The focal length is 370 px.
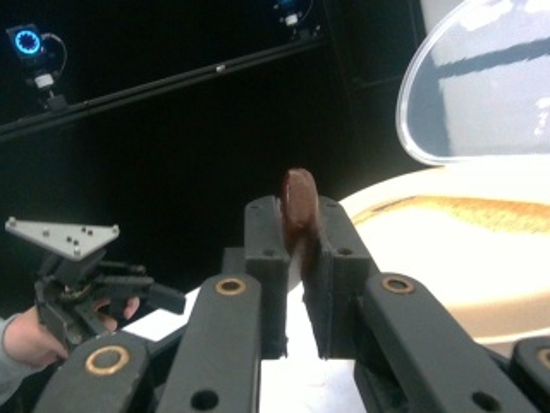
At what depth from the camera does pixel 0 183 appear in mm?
972

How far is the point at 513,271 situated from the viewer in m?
0.176

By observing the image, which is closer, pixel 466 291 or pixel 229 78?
pixel 466 291

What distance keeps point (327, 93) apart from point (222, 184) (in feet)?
1.933

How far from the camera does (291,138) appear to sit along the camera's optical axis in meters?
1.472

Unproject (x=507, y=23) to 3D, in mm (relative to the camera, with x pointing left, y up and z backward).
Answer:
(-165, 130, -271)

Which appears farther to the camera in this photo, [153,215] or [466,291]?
[153,215]

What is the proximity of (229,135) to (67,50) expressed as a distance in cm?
55.2

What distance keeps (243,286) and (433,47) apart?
0.320 metres

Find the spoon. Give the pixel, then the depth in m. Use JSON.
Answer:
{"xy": [298, 202], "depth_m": 0.090}

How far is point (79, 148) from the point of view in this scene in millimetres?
1065

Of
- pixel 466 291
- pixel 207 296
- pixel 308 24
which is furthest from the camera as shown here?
pixel 308 24

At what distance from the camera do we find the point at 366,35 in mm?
1498

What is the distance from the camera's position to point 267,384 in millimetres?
362

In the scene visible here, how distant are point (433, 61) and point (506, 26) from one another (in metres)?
0.057

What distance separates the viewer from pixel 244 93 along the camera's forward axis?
4.384 ft

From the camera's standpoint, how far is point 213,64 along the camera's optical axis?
1260 mm

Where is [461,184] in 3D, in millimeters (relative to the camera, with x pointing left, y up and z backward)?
(-142, 16, -292)
